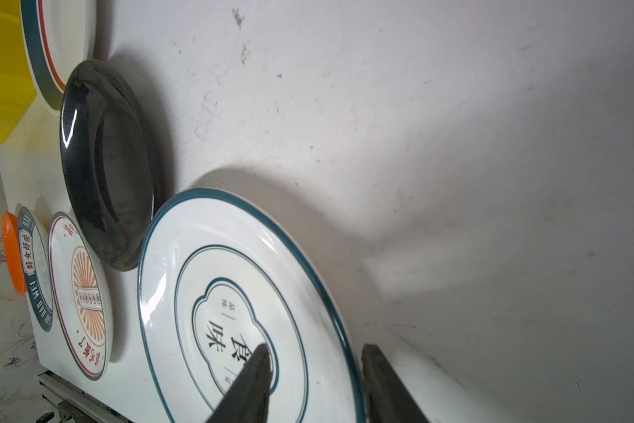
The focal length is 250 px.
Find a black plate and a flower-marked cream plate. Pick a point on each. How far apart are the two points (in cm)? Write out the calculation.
Black plate: at (108, 157), depth ≈ 21.3 cm
Flower-marked cream plate: at (80, 291), depth ≈ 30.7 cm
Difference across the image ≈ 17.7 cm
Depth difference = 30.7 - 21.3 = 9.4 cm
Total distance = √(difference across the image² + depth difference²) = √(17.7² + 9.4²) = 20.0 cm
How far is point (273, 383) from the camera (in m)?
0.138
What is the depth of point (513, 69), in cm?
7.2
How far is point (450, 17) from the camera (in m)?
0.078
